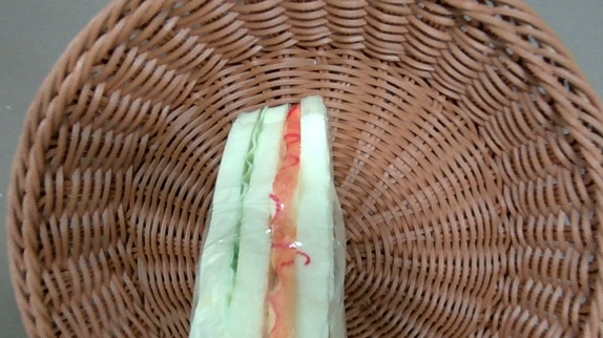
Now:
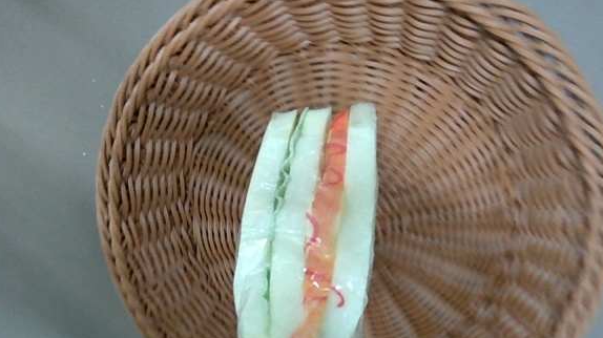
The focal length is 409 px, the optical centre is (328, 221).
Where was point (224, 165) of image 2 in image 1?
[171, 195]
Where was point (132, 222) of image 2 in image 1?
[58, 271]
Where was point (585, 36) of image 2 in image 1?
[558, 29]
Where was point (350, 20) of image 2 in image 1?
[306, 17]
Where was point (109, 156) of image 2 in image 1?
[23, 191]
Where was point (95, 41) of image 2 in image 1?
[5, 60]
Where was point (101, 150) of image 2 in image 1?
[12, 184]
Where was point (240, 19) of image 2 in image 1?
[177, 19]
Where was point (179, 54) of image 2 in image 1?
[105, 62]
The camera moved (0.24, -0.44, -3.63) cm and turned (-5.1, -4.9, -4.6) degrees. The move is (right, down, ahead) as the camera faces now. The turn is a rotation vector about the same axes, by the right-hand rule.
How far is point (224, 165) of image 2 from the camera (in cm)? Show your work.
In image 1: (171, 195)
Lens distortion: small
Corrected for the turn = (171, 195) rotated by (5.1, 4.9, 4.6) degrees = (212, 148)
Disparity in y = 148 - 165 = -17 px
Pixels from centre = 148 - 221 = -73 px
Depth = (focal length * move down - pixels from centre * move ahead) / disparity = (409 * (-0.44) - (-73) * (-3.63)) / (-17) = (-179.96 - 264.99) / (-17) = -444.95 / (-17) = 26.2 cm
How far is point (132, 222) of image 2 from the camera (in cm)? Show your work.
In image 1: (58, 271)
Lens distortion: small
Corrected for the turn = (58, 271) rotated by (5.1, 4.9, 4.6) degrees = (105, 214)
Disparity in x = 105 - 132 = -27 px
Pixels from centre = 105 - 328 = -223 px
Depth = (focal length * move right - pixels from centre * move ahead) / disparity = (409 * 0.24 - (-223) * (-3.63)) / (-27) = (98.16 - 809.49) / (-27) = -711.33 / (-27) = 26.3 cm
